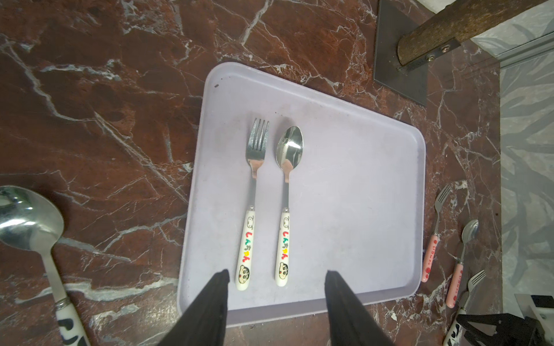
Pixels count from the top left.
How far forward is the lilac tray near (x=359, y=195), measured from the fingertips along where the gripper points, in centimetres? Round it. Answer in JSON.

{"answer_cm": 19}

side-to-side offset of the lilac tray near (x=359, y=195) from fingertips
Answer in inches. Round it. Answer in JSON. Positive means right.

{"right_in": 5}

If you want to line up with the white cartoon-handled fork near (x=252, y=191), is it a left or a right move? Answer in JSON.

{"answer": "left"}

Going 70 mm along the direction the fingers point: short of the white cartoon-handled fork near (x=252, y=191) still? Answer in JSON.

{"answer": true}

